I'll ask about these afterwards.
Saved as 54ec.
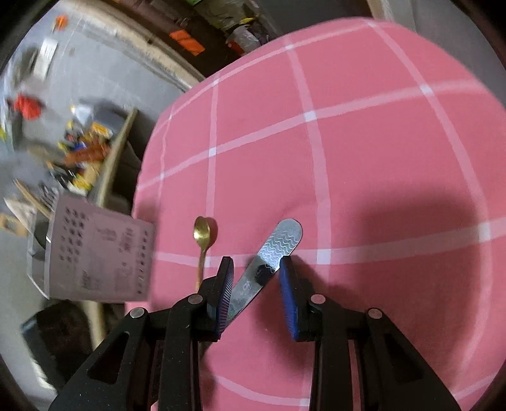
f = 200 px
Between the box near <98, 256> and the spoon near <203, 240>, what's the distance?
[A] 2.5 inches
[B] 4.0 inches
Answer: B
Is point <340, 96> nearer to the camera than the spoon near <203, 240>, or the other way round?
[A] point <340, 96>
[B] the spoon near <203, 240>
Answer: A
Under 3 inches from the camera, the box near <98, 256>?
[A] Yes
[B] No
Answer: B
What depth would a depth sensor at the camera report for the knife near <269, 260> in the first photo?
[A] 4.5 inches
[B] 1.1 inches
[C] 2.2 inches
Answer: A
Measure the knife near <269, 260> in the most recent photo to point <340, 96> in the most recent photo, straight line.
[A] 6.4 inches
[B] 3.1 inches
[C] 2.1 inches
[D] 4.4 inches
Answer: D
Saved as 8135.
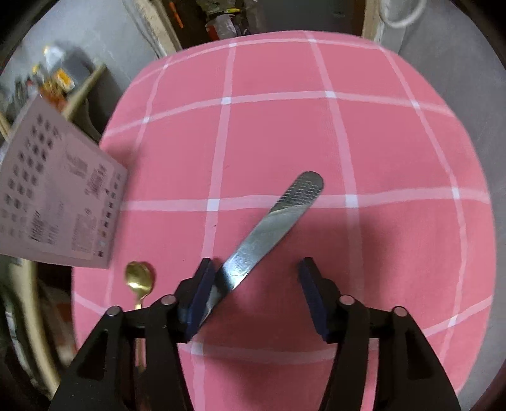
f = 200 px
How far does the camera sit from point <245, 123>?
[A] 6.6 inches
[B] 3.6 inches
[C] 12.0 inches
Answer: A
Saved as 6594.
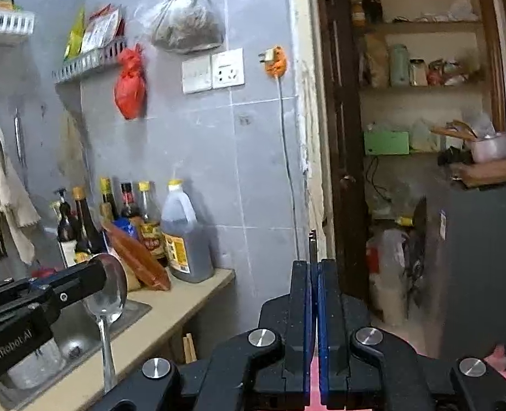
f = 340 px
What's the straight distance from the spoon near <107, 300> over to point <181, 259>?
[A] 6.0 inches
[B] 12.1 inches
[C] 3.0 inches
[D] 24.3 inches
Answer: D
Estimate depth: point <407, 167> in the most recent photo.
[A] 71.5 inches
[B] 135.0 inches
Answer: A
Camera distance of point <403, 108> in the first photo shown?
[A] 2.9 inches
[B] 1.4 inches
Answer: A
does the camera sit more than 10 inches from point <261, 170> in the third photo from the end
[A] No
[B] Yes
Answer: A
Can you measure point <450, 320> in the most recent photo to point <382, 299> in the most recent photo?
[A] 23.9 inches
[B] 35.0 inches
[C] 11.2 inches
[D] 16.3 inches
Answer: A
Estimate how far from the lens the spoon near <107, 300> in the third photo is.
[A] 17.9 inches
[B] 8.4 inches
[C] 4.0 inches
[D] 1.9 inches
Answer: B
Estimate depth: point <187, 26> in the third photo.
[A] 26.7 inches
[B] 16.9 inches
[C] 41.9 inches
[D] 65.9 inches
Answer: A
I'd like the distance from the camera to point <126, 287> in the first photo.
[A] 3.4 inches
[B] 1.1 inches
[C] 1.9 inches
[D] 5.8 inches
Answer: D
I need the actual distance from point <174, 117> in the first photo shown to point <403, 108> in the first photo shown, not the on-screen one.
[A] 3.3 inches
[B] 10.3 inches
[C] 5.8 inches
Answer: B
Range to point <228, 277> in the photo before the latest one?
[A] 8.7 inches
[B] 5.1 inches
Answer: B
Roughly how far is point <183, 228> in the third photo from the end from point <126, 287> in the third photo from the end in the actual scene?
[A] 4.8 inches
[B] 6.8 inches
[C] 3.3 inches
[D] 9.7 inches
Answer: C
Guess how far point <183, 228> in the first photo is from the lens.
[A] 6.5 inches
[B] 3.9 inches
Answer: A
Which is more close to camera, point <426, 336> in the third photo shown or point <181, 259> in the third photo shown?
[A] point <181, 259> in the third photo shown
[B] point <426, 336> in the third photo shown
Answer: A
